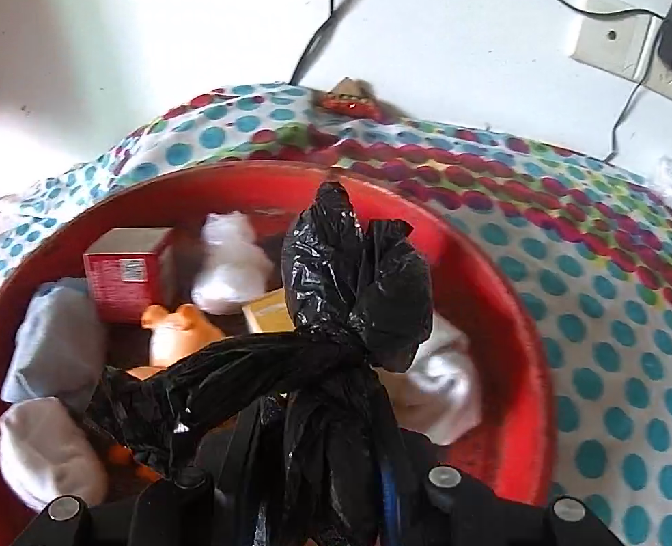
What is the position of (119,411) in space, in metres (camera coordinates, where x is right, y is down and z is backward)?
(-0.061, 0.039, -0.103)

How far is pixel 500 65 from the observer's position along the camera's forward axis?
38.9 cm

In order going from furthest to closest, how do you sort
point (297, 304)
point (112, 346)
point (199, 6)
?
point (199, 6) > point (112, 346) > point (297, 304)

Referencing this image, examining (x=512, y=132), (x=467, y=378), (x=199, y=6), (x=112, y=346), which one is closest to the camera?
(x=467, y=378)

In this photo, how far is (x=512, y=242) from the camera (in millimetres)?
316

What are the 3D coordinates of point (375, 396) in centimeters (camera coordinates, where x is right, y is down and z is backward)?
(1.0, 3.0, -9.9)

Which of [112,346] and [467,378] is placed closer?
[467,378]

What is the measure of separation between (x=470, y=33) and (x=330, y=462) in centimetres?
43.0

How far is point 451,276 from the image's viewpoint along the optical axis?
0.877 ft

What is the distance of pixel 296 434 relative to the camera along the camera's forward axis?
9.2cm

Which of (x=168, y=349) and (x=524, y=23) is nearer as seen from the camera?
(x=168, y=349)

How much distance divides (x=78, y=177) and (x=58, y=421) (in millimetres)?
499

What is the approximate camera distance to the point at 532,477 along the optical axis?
0.16 meters

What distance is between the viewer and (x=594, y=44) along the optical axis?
1.098 ft

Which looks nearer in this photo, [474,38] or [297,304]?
[297,304]

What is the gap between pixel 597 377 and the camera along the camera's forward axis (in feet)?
0.77

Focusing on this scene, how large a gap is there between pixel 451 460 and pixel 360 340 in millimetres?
131

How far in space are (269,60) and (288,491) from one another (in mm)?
454

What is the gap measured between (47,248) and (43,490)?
17.0cm

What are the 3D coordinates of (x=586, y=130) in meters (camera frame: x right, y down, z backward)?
(0.298, -0.170, -0.415)

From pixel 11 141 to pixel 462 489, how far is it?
803 millimetres

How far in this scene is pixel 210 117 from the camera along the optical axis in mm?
375

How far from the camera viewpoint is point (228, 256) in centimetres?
23.2
